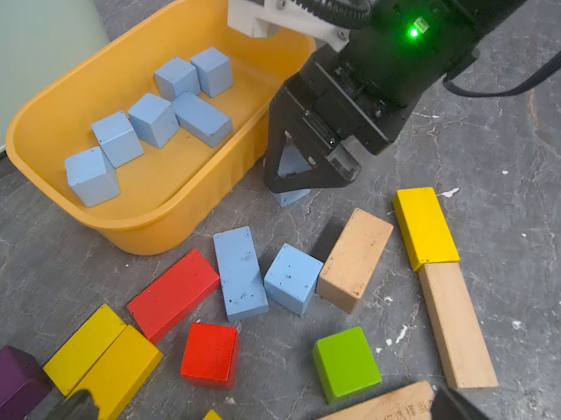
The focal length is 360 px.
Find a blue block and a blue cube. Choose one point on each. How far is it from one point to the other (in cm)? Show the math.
Blue block: at (232, 243), depth ≈ 26.7 cm
Blue cube: at (90, 170), depth ≈ 28.7 cm
Offset across the image ≈ 12.7 cm
Depth offset = 28.7 − 26.7 = 2.0 cm
Straight-line distance = √(offset across the image² + depth offset²) = √(12.7² + 2.0²) = 12.9 cm
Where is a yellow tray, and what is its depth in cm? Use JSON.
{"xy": [101, 83], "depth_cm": 32.4}
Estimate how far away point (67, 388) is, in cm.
22.1
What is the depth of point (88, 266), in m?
0.28
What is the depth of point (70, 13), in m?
0.32
